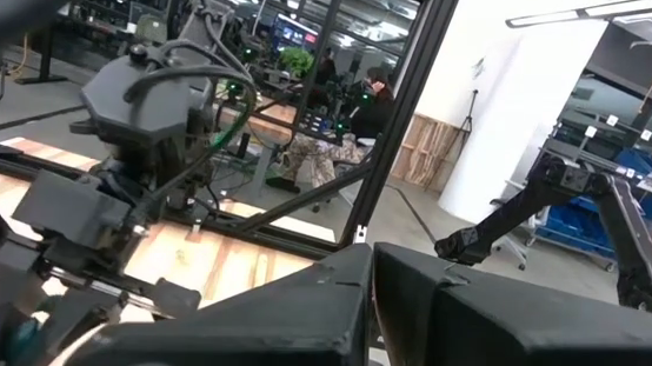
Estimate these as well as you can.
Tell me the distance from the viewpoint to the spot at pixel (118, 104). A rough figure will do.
25 cm

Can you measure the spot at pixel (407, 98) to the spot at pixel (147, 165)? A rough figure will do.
56 cm

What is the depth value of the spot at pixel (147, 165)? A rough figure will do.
27 cm

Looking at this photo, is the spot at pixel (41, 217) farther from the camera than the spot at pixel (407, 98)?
No

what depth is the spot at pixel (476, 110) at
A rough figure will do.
467 cm

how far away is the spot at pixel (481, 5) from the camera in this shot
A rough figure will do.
434 cm

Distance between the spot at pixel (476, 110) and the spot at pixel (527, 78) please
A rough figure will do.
66 cm

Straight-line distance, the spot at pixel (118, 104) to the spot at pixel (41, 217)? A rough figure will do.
8 cm

